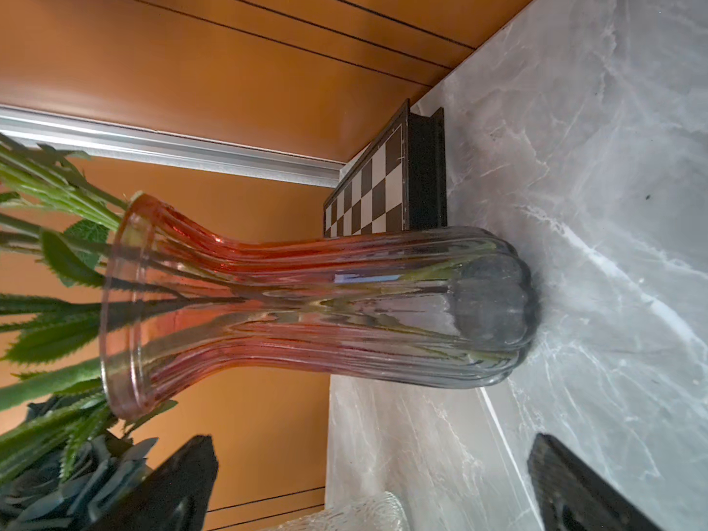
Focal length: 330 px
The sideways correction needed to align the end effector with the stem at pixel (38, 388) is 4.9 in left.
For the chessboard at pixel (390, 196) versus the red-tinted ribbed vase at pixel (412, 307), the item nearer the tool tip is the red-tinted ribbed vase.
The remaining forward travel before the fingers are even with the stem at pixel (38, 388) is 1.0 in.
